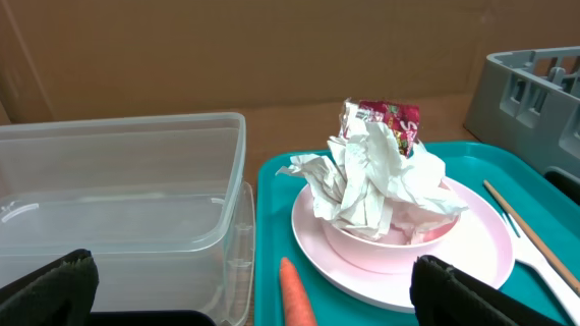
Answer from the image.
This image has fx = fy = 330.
Ignoring the half of the frame that the red snack wrapper is in, which half remains to look at, right or left?
Options: left | right
left
If the orange carrot were in the middle of the frame, which direction, right or left, would the camera turn to put the red snack wrapper there instead?
Options: left | right
right
For the quickest grab of the pale pink plate at column 474, row 250, should the gripper parked at the right or left edge of the picture be used?
Options: right | left
right
